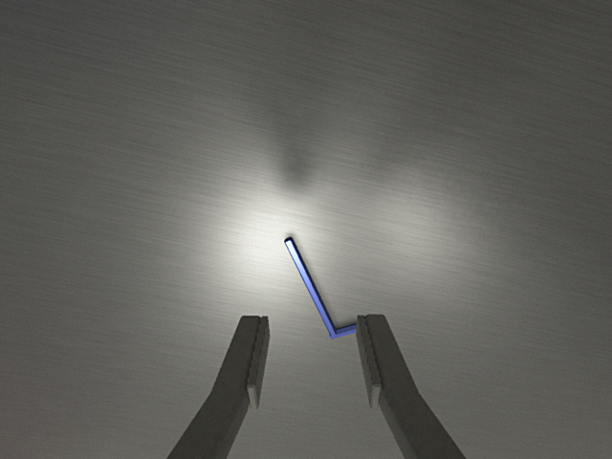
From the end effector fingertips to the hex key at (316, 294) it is 7.0 centimeters.
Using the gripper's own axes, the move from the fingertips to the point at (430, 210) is 6.6 centimeters to the right, 2.0 centimeters up and 6.6 centimeters forward.
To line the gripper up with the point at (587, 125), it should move 13.2 centimeters to the right and 6.4 centimeters up.
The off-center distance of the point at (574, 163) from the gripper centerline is 13.3 centimeters to the right.
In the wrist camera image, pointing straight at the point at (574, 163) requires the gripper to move up.
